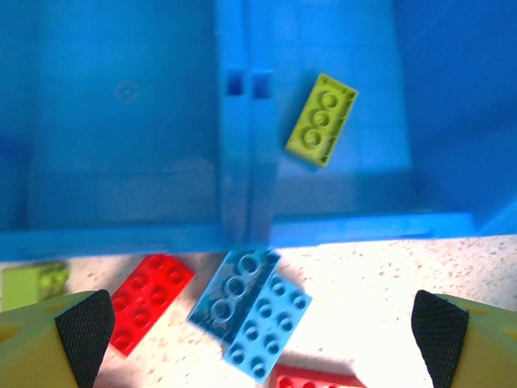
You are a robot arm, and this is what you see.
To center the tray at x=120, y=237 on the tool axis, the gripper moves 7.4cm left and 2.2cm down.
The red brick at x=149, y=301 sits 12.7cm from the gripper's fingertips.
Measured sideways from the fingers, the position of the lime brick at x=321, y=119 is 4.3cm right.
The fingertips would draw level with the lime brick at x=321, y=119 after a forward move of 16.6cm.
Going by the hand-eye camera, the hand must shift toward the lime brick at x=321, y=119 up.
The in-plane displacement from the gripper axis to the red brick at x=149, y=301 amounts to 7.0cm left and 7.5cm down.
